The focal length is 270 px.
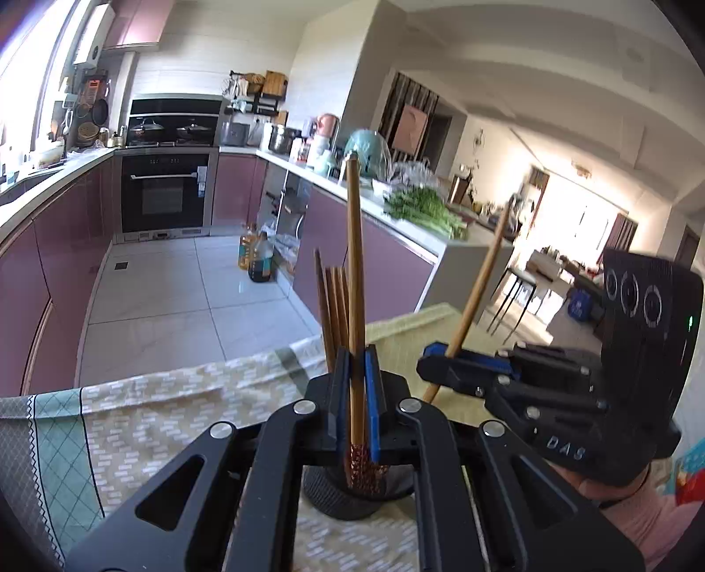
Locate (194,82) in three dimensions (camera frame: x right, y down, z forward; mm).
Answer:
(-1473, -1858, 1635)

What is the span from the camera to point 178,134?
63.53 inches

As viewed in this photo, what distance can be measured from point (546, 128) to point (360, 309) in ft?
15.023

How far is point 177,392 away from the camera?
0.771 ft

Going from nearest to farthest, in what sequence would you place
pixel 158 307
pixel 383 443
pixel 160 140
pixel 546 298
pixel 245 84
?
1. pixel 383 443
2. pixel 158 307
3. pixel 160 140
4. pixel 245 84
5. pixel 546 298

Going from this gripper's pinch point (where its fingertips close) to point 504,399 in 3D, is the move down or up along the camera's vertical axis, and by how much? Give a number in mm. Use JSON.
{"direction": "down", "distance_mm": 18}

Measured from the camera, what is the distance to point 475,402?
350 millimetres

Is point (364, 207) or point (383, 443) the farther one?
point (364, 207)

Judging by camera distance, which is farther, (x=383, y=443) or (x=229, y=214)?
(x=229, y=214)

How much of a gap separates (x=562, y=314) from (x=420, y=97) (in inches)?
147.67

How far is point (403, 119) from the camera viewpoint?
3162 mm

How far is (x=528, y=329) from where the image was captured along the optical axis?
2959 mm

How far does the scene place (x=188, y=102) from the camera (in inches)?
64.06

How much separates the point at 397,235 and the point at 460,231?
8.31 inches

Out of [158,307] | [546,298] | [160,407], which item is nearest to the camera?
[160,407]

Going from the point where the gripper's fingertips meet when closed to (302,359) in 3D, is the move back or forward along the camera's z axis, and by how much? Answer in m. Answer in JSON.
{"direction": "forward", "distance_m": 0.213}

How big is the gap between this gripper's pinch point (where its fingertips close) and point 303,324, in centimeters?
145.9

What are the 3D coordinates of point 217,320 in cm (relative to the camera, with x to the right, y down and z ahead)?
(-75.7, 20.0, 135.4)

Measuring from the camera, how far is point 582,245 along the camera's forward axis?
463.9 centimetres

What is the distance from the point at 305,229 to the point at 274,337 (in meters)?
0.604

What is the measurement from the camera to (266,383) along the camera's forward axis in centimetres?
29.9

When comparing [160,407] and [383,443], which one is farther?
[160,407]

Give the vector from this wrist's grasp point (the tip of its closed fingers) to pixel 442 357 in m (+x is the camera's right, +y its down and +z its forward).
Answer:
(0.047, 0.005, 0.006)

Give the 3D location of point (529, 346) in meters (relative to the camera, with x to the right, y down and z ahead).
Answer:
(0.118, 0.042, 0.152)

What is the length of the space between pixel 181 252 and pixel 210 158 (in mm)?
781

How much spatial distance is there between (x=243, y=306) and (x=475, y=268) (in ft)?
4.164

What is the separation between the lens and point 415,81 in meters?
2.916
